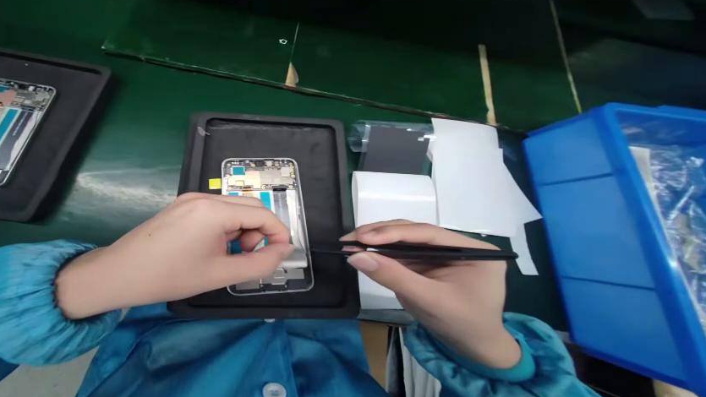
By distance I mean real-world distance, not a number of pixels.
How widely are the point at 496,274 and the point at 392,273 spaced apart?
6.5 centimetres

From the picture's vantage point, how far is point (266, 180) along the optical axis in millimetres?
250

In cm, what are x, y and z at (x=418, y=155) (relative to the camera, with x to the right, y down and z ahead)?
(7.5, -7.2, 38.7)

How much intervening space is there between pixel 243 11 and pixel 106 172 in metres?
0.372

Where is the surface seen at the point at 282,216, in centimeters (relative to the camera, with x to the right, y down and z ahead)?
(-6.4, 2.3, 25.5)

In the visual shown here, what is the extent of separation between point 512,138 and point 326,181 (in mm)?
325

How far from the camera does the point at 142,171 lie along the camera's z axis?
24.1 cm

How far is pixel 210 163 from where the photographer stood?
0.766 ft

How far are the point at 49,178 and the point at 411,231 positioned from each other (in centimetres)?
32.7

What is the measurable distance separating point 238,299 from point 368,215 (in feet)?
0.623

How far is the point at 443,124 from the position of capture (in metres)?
0.433

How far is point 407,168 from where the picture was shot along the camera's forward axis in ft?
1.262

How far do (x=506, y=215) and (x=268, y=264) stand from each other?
369 millimetres

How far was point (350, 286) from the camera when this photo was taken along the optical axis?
0.262 metres

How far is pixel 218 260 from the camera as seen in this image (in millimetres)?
138

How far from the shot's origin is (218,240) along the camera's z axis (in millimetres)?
137

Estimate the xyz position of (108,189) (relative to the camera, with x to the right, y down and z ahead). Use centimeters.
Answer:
(-25.4, -0.8, 21.9)

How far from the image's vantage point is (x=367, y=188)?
1.156ft
